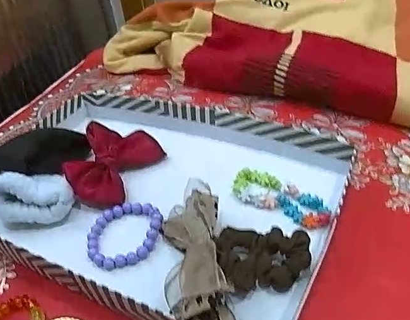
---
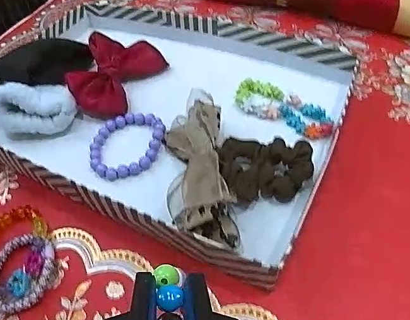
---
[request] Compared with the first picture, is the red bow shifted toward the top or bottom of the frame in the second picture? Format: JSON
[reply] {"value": "top"}
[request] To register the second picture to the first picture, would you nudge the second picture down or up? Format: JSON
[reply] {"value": "down"}
